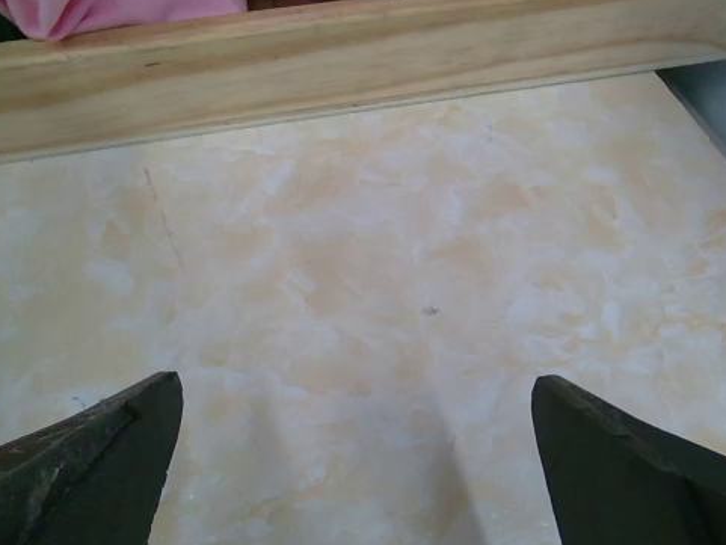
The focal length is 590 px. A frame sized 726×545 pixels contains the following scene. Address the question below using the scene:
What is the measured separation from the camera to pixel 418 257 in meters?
0.254

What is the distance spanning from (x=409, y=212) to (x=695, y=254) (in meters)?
0.126

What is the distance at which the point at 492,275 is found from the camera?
248 mm

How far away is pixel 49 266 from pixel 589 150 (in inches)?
10.00

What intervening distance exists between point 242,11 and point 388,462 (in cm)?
22.4

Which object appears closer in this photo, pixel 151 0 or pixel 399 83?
pixel 151 0

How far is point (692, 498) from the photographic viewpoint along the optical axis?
7.7 cm

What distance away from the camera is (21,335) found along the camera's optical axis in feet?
0.760

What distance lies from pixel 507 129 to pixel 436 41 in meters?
0.055

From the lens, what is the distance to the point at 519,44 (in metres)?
0.295

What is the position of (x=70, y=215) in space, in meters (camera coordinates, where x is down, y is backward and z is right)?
(-0.025, -0.268, -0.131)

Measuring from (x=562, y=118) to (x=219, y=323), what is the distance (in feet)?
0.657

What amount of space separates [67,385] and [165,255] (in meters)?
0.066

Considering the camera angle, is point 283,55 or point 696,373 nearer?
point 696,373

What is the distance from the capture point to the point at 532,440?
0.206 m

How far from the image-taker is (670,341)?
229mm

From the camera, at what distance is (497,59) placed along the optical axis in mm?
299

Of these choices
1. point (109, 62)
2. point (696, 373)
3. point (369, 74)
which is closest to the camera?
point (696, 373)

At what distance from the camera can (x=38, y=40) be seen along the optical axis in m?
0.252

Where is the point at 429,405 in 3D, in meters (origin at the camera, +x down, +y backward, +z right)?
(0.049, -0.214, 0.025)

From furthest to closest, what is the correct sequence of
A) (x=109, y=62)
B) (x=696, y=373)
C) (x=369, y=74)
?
(x=369, y=74) → (x=109, y=62) → (x=696, y=373)

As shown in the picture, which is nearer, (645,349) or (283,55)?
(645,349)

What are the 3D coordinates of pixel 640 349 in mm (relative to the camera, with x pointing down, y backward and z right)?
(30, -228, 109)
